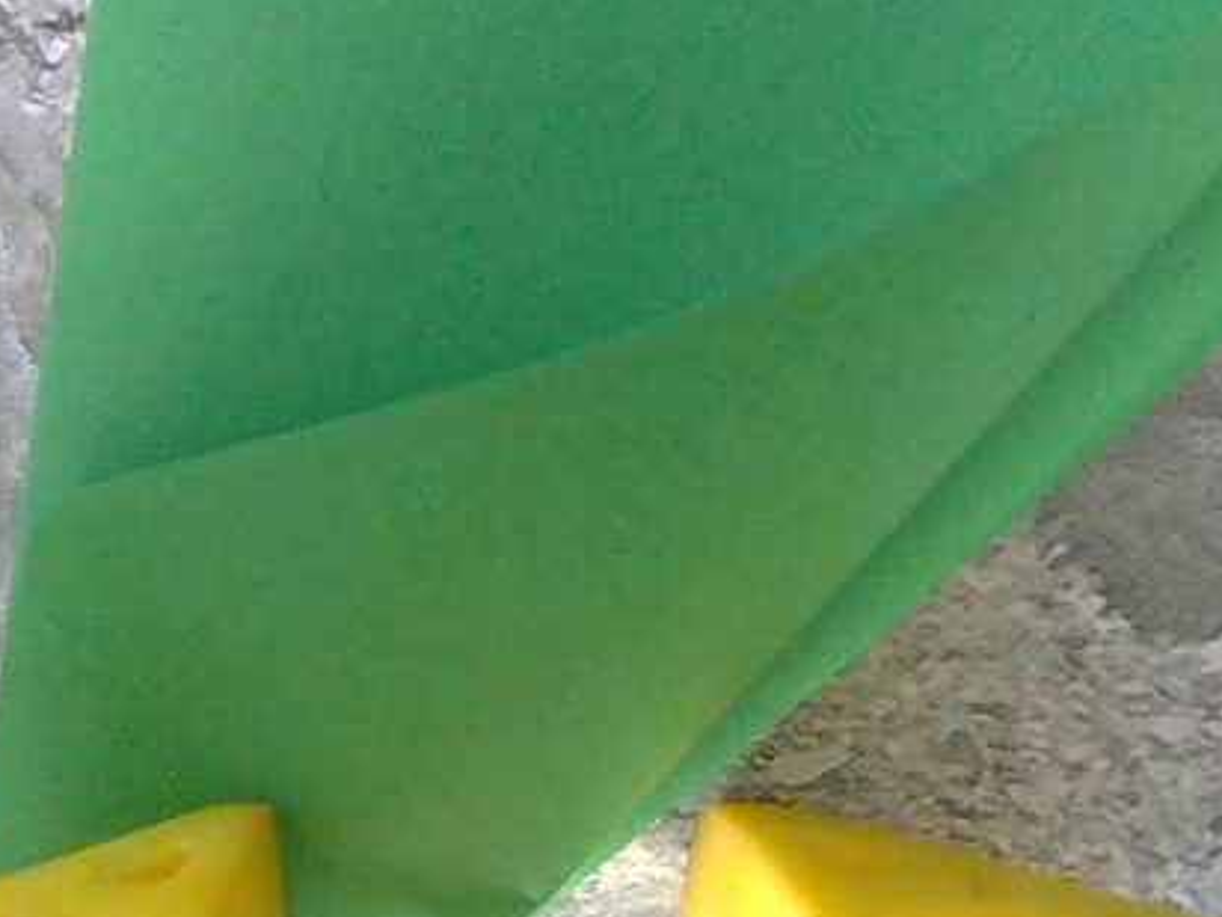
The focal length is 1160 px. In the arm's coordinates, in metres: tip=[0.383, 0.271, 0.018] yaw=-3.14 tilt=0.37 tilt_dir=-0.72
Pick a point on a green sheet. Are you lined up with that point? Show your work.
Green sheet: at (645, 185)
Where the gripper would land: (509, 849)
Offset right in the image: about 0.011 m
Offset up in the image: about 0.053 m
Image right, in the arm's axes = (cos(yaw), sin(yaw)) = (cos(-3.14), sin(-3.14)) = (-1.000, -0.002)
Image up, in the arm's axes = (-sin(yaw), cos(yaw)) = (0.002, -1.000)
Move = offset right * image right + offset up * image up = 0.011 * (-1.000, -0.002) + 0.053 * (0.002, -1.000) = (-0.011, -0.053) m
Target = tip + move = (0.383, 0.271) + (-0.011, -0.053) = (0.372, 0.218) m
Length of the move = sqrt((-0.011)^2 + (-0.053)^2) = 0.054 m
Lined up (within 0.02 m)? 0.054 >= 0.02, so no
